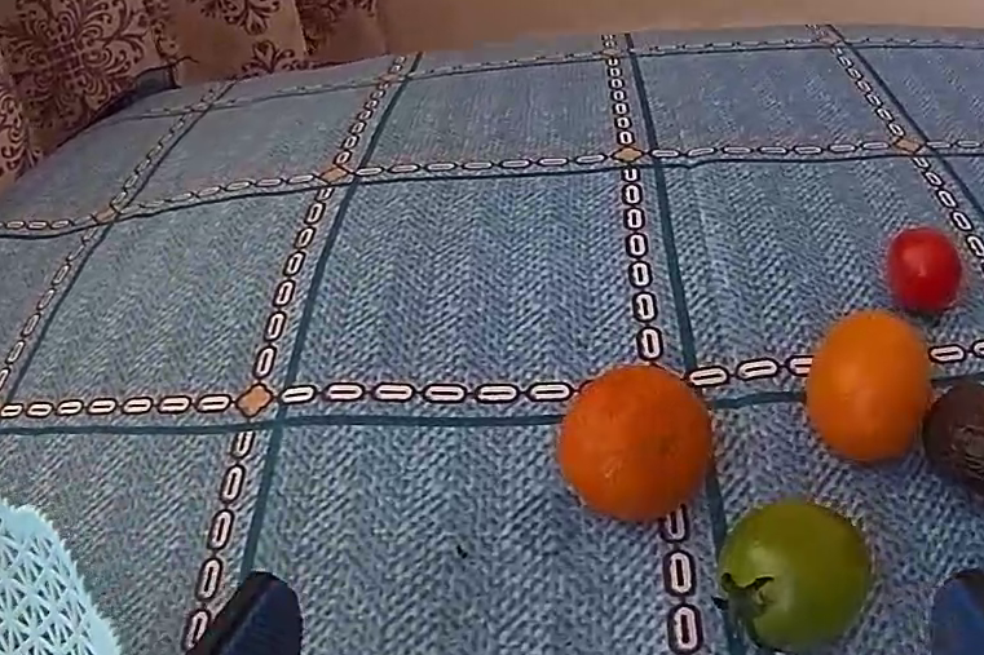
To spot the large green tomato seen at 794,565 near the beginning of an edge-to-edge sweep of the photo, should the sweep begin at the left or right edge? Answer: right
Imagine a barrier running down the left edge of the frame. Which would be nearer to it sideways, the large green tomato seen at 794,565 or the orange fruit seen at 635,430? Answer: the orange fruit
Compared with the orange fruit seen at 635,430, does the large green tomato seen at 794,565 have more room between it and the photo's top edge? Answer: yes
